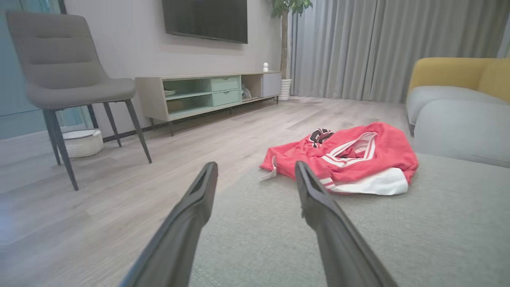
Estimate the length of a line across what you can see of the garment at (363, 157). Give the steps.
Real size ≈ 27.2 cm
Edges: (267, 152), (417, 160)
Size in the image = √((417 - 267)² + (160 - 152)²) = 150 px
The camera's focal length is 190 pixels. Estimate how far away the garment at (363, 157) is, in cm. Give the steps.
Distance = focal length × real size / size in the image = 190 × 27.2 / 150 = 34.5 cm
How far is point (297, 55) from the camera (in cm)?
376.5
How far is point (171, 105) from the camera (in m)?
1.950
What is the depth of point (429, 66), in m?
2.174
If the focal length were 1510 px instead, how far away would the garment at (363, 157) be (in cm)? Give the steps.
Distance = focal length × real size / size in the image = 1510 × 27.2 / 150 = 273.8 cm
